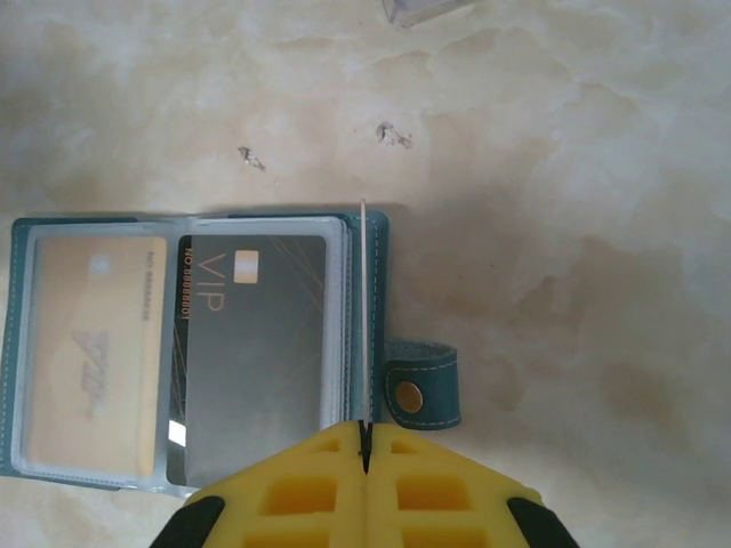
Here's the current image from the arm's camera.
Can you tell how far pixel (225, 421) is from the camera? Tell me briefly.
Around 14.9 cm.

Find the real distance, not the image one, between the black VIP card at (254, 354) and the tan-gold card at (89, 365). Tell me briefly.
Best guess: 6.8 cm.

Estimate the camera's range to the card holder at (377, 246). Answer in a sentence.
It's about 15.1 cm away.

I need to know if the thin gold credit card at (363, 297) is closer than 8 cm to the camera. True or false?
False.

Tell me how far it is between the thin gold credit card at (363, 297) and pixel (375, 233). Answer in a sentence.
It's about 2.2 cm.

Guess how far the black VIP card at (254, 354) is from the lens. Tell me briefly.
14.9 cm or so.

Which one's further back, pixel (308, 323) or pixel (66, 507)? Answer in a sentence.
Pixel (66, 507) is more distant.

